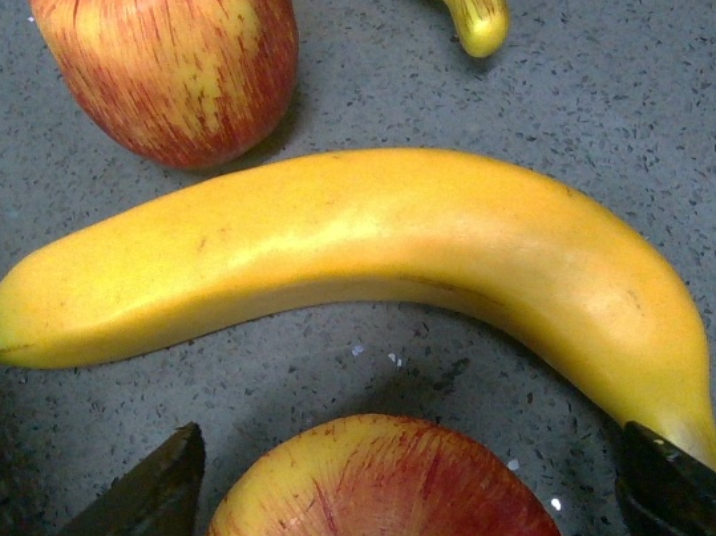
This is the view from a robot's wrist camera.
1. Gripper-frame vertical error to the banana near (480, 236)?
Shift 1.0 inches up to line up.
2. Is the separation between the apple near (379, 522) and the tool tip below 0.4 inches?
No.
3. left or right of the jaws: the banana near (480, 236)
Right, I think.
4. How far forward of the tool tip is the banana near (480, 236), along the tool axis?
Around 1.4 inches forward.
